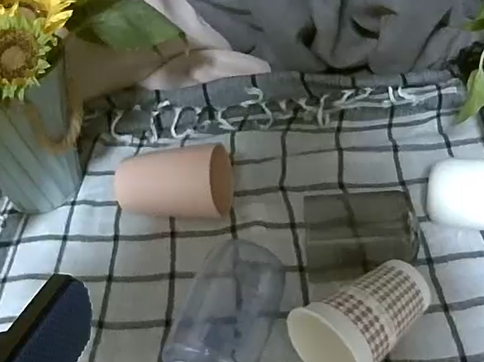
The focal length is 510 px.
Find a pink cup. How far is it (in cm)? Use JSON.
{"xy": [177, 181], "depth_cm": 42.4}
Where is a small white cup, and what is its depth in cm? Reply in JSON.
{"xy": [463, 193], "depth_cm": 39.7}
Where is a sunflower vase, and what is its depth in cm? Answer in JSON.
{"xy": [36, 143], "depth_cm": 42.4}
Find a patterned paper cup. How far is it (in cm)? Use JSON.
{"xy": [363, 321], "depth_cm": 30.3}
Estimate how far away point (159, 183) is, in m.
0.427
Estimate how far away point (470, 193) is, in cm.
39.5
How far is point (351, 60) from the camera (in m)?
0.499
